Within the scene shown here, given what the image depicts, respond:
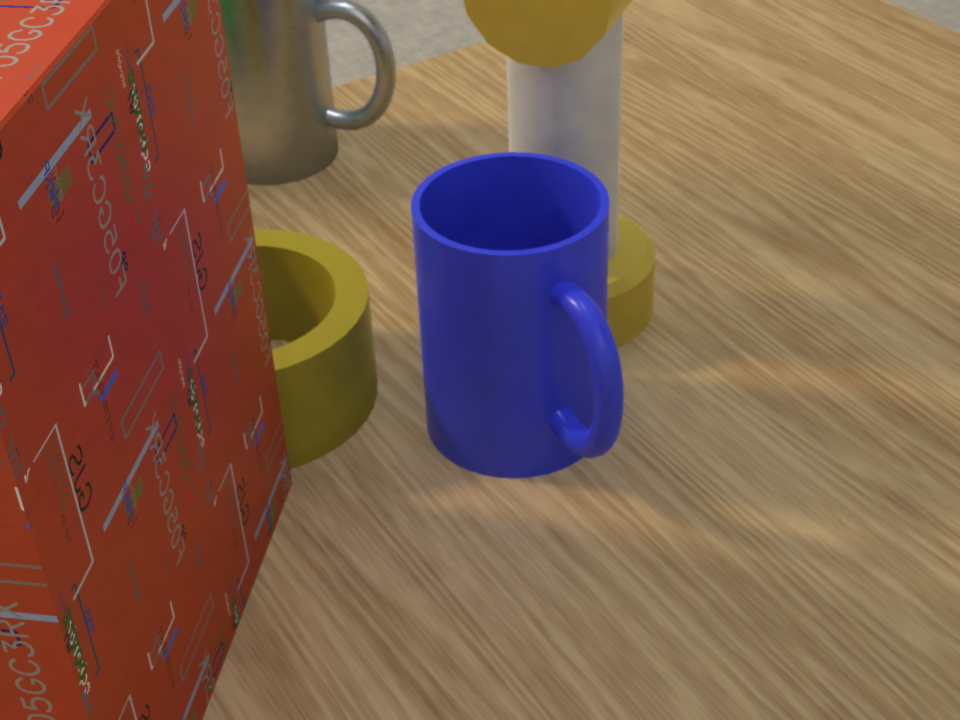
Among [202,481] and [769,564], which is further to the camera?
[769,564]

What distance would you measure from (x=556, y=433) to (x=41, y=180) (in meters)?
0.254

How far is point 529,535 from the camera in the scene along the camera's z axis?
52.9 centimetres

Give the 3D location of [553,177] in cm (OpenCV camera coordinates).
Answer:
(2.7, -6.8, 54.7)

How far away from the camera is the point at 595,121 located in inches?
22.09

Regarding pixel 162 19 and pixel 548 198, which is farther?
pixel 548 198

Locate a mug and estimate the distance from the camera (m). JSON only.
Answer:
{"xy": [516, 314], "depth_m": 0.508}

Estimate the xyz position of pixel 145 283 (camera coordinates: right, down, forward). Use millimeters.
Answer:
(-90, -21, 394)

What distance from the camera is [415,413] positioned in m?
0.587

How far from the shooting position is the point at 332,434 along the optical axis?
1.857 feet

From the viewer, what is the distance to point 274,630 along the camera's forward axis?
1.630 feet

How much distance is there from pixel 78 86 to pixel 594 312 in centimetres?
20.4

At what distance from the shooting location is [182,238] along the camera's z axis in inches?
16.52

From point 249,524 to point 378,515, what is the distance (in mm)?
56

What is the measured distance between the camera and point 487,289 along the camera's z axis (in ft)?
1.649

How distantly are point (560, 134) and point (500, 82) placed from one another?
26.5 centimetres

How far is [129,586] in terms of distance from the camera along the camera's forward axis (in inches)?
15.62

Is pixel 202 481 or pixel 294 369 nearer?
pixel 202 481
